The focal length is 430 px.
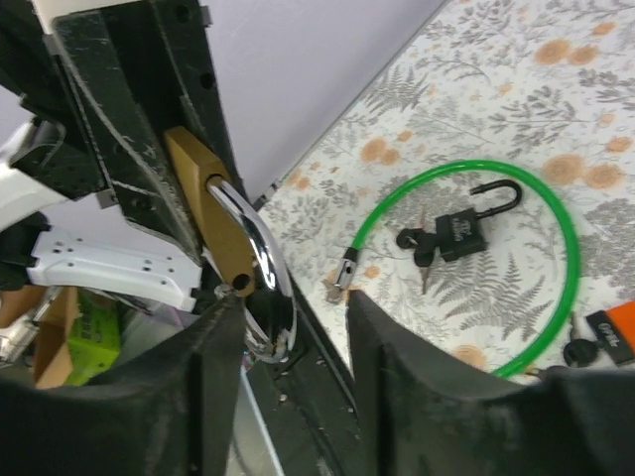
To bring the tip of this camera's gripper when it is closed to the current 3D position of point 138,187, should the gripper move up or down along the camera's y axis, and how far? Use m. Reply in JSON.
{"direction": "up", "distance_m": 0.045}

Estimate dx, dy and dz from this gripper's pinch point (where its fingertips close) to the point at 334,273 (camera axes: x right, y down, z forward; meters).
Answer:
(0.032, 0.030, 0.468)

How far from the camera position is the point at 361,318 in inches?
4.39

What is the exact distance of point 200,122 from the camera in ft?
0.644

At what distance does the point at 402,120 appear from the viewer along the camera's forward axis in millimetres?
675

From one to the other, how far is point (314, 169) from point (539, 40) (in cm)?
37.7

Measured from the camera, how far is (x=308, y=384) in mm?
559

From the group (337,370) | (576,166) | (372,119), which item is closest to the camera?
(576,166)

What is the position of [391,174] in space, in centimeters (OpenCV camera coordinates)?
(10.8, -9.4, 63.7)

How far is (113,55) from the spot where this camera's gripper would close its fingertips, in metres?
0.135

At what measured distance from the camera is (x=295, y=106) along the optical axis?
0.818 m

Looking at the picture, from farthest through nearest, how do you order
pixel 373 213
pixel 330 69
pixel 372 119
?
pixel 330 69 > pixel 372 119 > pixel 373 213

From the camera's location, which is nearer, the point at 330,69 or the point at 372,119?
the point at 372,119

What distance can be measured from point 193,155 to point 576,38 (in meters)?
0.570

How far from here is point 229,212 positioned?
16.9cm

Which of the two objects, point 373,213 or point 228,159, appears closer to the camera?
point 228,159

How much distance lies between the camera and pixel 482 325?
0.459m

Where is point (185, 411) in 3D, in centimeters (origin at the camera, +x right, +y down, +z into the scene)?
(-2.1, 2.7, 6.5)

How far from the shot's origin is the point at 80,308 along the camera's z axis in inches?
33.40

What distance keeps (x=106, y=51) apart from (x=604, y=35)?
1.889ft

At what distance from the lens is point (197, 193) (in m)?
0.170

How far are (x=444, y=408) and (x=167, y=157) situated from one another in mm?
172

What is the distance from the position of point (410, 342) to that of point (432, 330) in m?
0.420

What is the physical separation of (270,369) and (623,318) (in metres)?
0.418

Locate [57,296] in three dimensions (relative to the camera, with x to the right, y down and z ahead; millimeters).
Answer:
(-615, 137, 978)

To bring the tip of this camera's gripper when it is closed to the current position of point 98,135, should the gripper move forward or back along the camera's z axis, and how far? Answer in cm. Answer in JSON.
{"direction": "forward", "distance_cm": 5.4}

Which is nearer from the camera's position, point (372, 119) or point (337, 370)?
point (337, 370)
